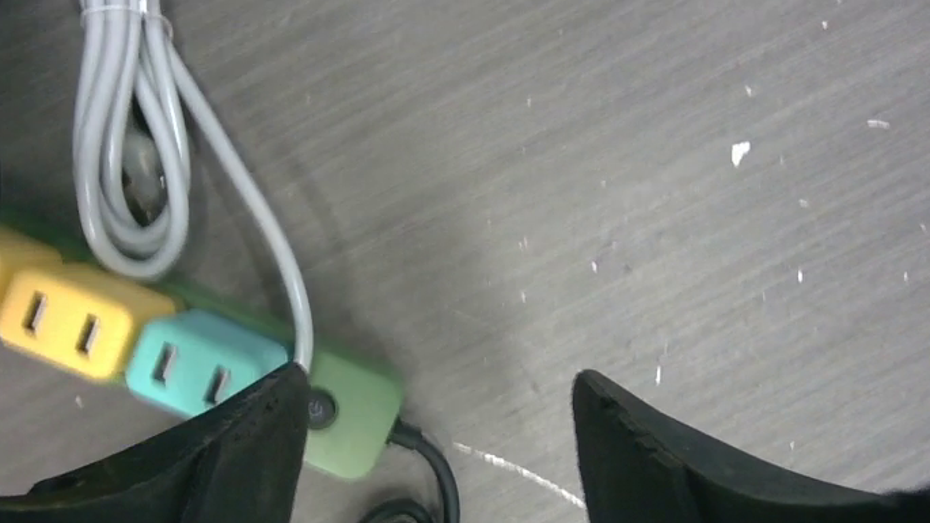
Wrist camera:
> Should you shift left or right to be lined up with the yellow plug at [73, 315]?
Left, I think.
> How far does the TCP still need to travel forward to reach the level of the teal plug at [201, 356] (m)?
0.024 m along the approach axis.
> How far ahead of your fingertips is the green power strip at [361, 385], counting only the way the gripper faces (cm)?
About 4.4 cm along the axis.
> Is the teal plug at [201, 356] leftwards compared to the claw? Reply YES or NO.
YES
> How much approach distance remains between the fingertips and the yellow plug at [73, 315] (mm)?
About 33 mm, forward only.
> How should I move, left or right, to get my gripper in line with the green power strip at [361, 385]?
Left.
